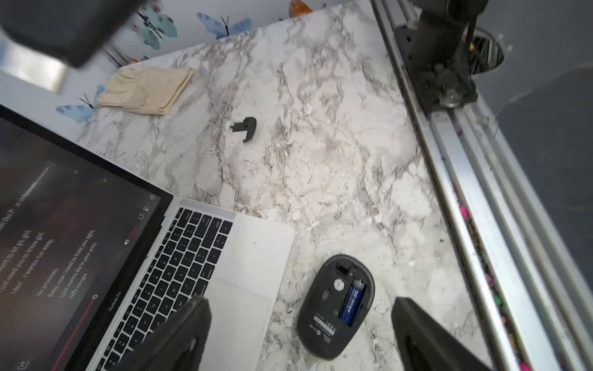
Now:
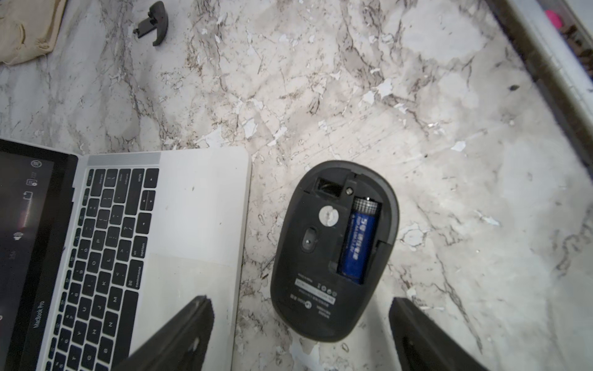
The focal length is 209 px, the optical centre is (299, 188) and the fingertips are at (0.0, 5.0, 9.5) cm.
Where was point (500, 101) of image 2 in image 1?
[434, 245]
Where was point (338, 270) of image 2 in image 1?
[338, 316]
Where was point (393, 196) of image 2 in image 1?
[373, 282]
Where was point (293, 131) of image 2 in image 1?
[323, 226]
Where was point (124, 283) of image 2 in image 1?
[190, 293]
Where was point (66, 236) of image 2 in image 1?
[150, 249]
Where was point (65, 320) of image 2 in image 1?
[135, 310]
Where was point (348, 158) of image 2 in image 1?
[352, 252]
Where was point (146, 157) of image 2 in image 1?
[225, 212]
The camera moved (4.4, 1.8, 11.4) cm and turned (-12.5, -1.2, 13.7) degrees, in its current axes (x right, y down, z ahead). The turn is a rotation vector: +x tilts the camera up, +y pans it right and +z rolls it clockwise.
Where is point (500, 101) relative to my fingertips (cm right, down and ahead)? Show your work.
In image 1: (434, 245)
Lens distortion: small, but non-square pixels can throw off triangulation
Depth ≈ 12.2 cm
Right of the camera ≈ 11.8 cm
Down from the camera ≈ -4.8 cm
From the fingertips = (right, down, depth) - fingertips = (11.8, -4.8, 12.2) - (0.0, 5.0, 9.5) = (11.8, -9.8, 2.7) cm
Between the fingers? no
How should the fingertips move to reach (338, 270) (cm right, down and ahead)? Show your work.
In image 1: (338, 316)
Lens distortion: small, but non-square pixels can throw off triangulation
Depth ≈ 10.7 cm
Right of the camera ≈ 2.0 cm
Down from the camera ≈ 3.9 cm
From the fingertips = (right, down, depth) - fingertips = (2.0, 3.9, 10.7) - (0.0, 5.0, 9.5) = (2.0, -1.1, 1.2) cm
Between the fingers? no
